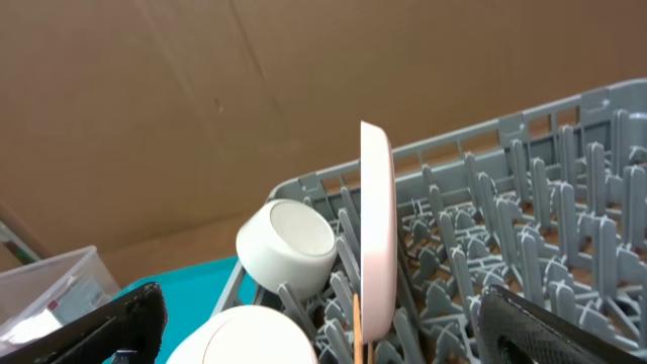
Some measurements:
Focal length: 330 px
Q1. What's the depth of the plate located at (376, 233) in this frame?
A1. 20cm.

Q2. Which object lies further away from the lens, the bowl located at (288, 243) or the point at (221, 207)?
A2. The point at (221, 207).

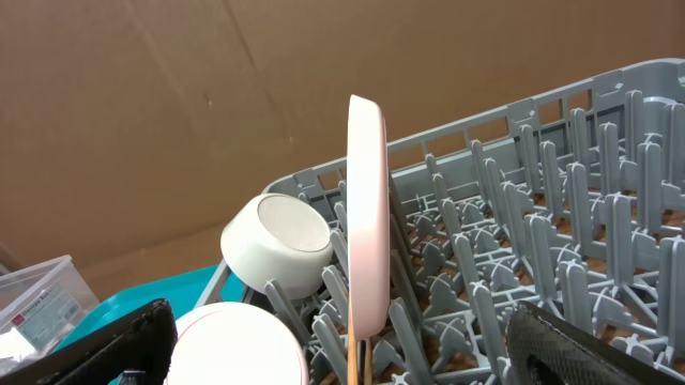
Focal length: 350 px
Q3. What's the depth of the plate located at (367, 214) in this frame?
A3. 18cm.

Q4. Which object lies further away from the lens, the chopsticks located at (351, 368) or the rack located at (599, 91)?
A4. The rack.

